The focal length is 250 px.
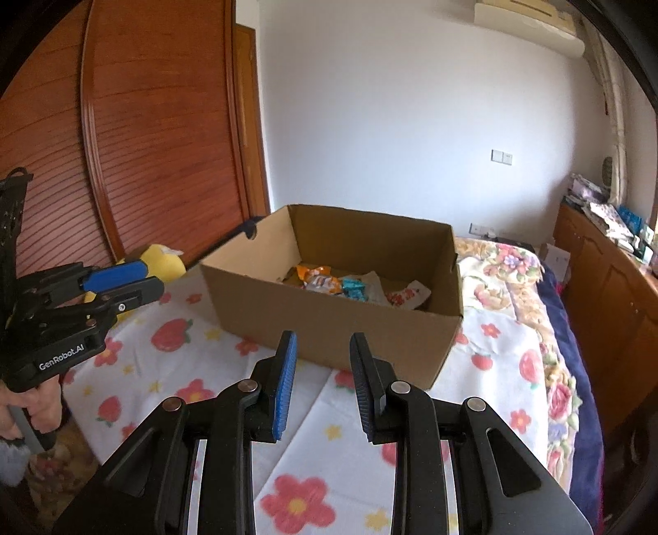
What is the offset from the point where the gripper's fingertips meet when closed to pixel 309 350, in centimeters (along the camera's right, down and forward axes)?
(-1.6, 5.6, 16.4)

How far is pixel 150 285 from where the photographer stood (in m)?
0.15

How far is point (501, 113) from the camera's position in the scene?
115.1cm

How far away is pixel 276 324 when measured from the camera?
0.29 m

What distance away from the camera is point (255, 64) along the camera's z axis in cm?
153.9

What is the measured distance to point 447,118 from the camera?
136.1cm

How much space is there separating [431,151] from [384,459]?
1.85m

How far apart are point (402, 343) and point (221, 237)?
1.04m

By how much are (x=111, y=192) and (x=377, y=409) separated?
0.88 m

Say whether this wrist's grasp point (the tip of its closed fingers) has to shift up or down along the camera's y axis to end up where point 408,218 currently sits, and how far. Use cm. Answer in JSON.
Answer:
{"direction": "up", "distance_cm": 12.4}

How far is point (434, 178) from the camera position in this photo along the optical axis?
1639 millimetres

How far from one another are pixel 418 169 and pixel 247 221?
4.141 feet

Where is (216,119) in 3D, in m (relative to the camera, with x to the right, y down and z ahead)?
(-0.454, -0.658, 0.881)

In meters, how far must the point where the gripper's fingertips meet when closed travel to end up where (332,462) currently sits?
0.16

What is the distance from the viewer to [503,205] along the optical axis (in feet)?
4.88

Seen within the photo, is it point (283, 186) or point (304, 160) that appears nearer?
point (304, 160)

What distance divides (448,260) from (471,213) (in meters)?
1.68

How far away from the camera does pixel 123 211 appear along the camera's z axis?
61.4 cm

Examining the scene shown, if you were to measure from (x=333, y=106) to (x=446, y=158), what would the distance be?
920mm

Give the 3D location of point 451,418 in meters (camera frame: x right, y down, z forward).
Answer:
(0.040, 0.046, 0.062)

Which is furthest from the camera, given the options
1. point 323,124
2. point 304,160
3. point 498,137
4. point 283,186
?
point 283,186

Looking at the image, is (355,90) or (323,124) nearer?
(355,90)

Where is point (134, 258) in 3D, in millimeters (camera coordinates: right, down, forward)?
(-556, -41, 600)

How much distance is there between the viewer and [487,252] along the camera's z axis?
0.97m

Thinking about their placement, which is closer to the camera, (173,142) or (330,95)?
(173,142)

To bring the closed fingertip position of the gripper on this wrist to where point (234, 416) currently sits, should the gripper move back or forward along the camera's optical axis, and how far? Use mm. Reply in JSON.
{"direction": "back", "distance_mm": 70}

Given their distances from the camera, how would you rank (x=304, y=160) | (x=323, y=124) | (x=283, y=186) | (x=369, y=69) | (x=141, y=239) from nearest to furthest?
(x=141, y=239)
(x=369, y=69)
(x=323, y=124)
(x=304, y=160)
(x=283, y=186)
